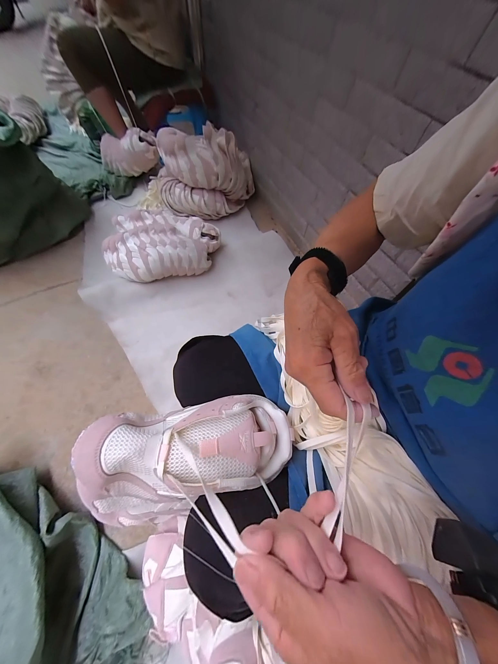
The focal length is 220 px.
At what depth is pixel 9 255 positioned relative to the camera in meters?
0.956

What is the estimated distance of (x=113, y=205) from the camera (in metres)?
1.207

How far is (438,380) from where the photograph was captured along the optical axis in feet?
0.703

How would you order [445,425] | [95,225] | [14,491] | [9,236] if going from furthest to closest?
[95,225]
[9,236]
[14,491]
[445,425]

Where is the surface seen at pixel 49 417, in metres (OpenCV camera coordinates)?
(-0.613, 0.262, 0.690)

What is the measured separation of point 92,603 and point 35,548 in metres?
0.171

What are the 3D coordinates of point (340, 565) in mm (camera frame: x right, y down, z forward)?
(57, 146, 140)

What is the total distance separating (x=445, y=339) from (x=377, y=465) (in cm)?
16.5

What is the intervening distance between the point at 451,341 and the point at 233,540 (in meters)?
0.235

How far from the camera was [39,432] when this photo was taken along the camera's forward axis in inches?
26.51

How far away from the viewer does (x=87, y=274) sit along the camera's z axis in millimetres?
976

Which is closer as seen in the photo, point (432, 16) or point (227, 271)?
point (432, 16)

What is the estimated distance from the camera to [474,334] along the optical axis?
184mm

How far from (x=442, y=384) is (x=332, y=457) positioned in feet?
0.497

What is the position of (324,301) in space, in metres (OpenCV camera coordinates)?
(0.063, -0.025, 0.188)

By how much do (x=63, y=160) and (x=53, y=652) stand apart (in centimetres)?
216.3

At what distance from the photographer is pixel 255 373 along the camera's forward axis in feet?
1.042

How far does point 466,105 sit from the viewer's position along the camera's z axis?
1.333 feet

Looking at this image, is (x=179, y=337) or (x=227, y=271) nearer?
(x=179, y=337)

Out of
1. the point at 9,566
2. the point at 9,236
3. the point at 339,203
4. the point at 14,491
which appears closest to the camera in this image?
the point at 9,566

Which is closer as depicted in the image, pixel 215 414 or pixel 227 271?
pixel 215 414

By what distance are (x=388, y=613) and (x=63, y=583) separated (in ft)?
2.462

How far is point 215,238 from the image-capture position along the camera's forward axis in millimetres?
914
